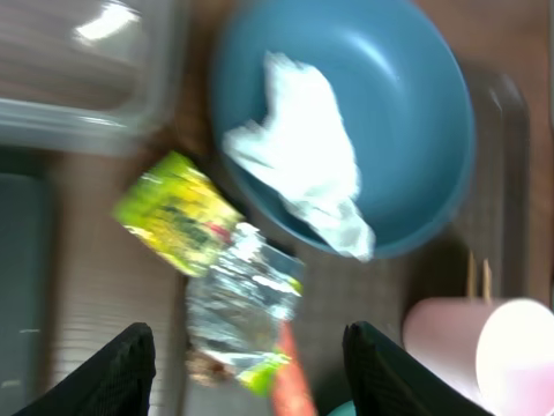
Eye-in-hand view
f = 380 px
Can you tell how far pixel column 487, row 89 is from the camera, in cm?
Pixel column 487, row 89 sits about 37.4 cm away.
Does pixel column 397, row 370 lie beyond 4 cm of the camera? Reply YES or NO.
YES
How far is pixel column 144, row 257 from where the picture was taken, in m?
Pixel column 144, row 257 sits about 0.250 m away.
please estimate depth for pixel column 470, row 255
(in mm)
I'd say 345 mm.
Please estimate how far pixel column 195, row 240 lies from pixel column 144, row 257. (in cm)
Best guess: 4.0 cm.
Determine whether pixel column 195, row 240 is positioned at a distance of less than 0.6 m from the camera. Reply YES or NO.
YES
